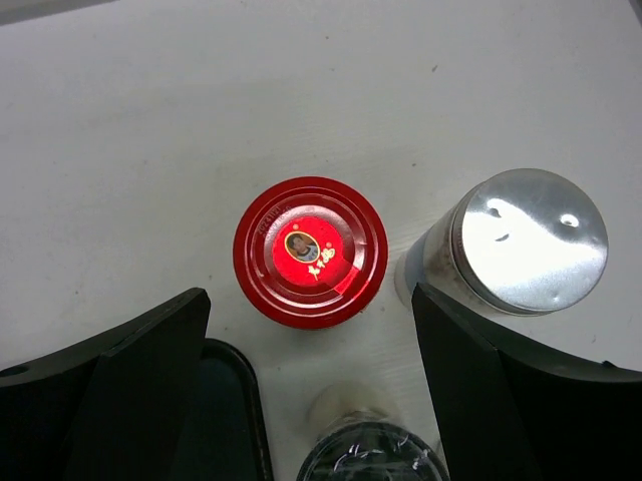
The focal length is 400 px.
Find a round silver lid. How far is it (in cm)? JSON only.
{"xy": [532, 241], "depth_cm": 15.0}
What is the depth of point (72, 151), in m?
0.323
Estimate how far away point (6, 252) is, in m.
0.306
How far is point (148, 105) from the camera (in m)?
0.331
